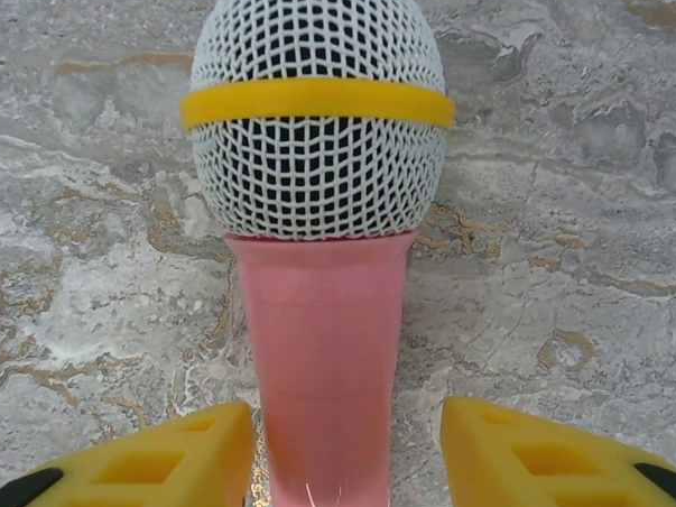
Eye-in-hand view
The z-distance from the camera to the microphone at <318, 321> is 0.078m.
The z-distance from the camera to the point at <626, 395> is 0.115m.
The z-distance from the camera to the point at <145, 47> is 0.115m.
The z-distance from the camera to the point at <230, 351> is 0.119m.
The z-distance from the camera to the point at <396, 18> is 0.068m.
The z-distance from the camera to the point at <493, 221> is 0.114m.
